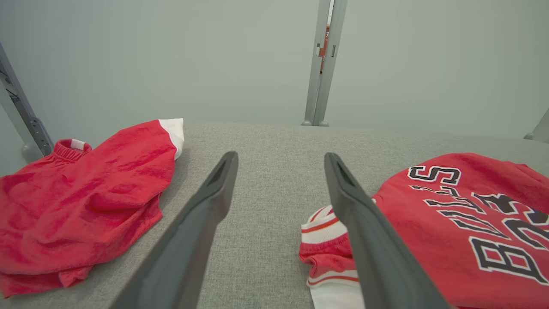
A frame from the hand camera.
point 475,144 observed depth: 16.3 in
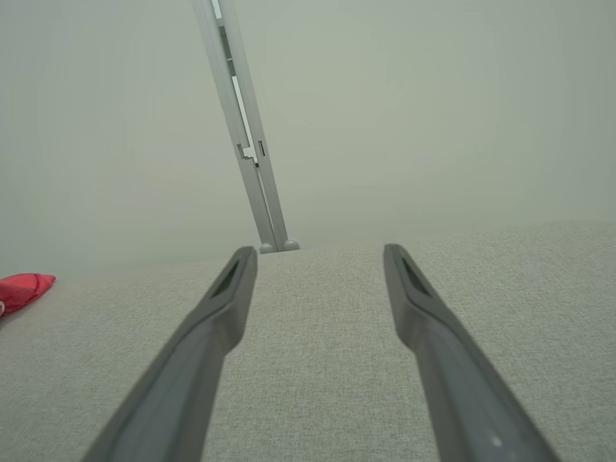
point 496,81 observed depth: 25.0 in
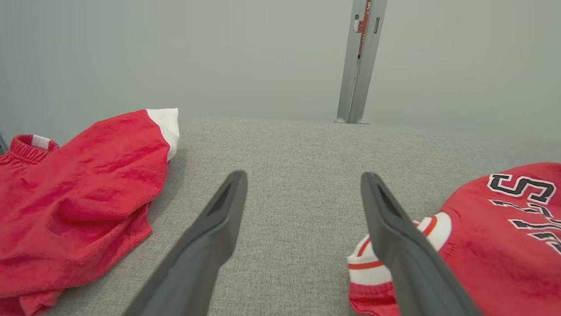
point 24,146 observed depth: 11.5 in
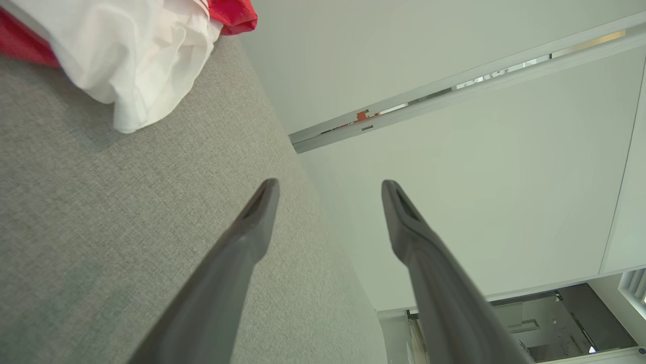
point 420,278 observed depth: 2.7 in
